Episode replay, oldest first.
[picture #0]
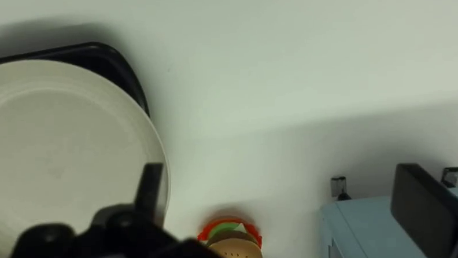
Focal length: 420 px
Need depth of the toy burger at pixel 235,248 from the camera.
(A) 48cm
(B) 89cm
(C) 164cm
A
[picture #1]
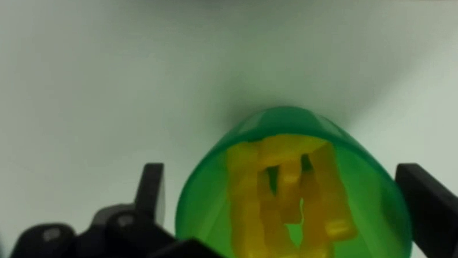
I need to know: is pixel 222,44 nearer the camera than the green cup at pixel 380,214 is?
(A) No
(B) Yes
A
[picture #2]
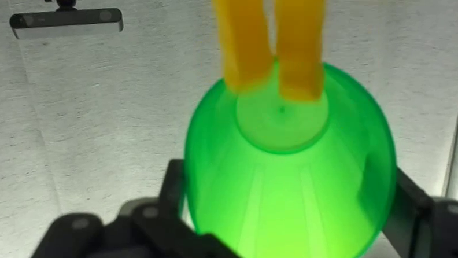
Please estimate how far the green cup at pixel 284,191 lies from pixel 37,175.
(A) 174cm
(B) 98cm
B
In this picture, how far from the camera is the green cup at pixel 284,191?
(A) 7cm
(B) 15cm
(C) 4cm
B
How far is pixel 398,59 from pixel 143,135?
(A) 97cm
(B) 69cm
B
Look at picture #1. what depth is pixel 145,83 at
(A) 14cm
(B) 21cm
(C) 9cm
B
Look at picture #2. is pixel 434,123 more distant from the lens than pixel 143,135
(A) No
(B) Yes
B
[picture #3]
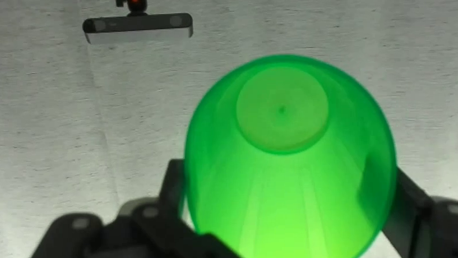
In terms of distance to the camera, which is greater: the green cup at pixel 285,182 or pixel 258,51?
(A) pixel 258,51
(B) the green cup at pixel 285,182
A
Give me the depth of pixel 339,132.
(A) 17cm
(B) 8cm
A
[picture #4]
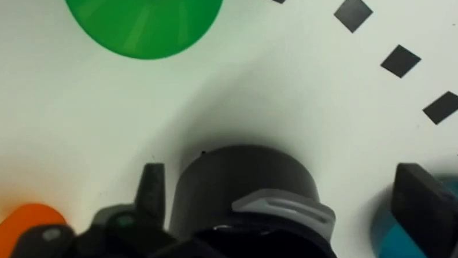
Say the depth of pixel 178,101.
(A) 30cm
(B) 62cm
A
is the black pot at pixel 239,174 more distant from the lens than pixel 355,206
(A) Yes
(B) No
B
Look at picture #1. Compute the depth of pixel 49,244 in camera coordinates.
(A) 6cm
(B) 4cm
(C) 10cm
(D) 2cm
C
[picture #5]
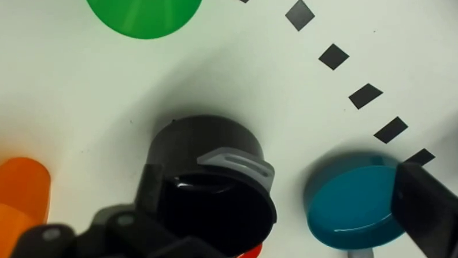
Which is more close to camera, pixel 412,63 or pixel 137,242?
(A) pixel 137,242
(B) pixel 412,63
A
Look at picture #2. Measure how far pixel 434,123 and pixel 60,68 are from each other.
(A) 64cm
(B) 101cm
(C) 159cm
B
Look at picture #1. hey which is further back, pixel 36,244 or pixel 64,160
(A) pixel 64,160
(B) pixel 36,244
A
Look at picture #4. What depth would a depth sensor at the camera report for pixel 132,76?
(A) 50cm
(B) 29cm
B
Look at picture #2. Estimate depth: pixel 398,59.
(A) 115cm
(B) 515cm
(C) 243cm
A
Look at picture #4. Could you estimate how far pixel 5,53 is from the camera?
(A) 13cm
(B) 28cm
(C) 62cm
B
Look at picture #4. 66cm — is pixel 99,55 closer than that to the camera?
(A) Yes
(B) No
A
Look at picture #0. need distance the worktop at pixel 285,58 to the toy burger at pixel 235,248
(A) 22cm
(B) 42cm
A
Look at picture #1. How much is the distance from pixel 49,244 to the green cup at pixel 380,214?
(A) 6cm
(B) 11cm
B
